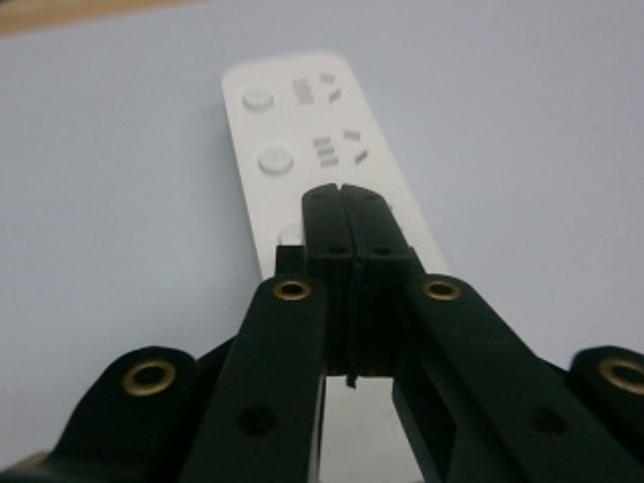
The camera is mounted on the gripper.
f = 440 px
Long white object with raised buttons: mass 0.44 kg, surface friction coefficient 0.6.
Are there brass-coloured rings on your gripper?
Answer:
Yes, there are.
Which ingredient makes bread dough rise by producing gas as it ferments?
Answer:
Yeast
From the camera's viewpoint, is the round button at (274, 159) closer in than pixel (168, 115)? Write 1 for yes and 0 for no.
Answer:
1
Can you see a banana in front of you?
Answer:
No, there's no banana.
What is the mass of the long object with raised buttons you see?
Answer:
Its mass is 0.44 kg.
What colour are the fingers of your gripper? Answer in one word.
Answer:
Black
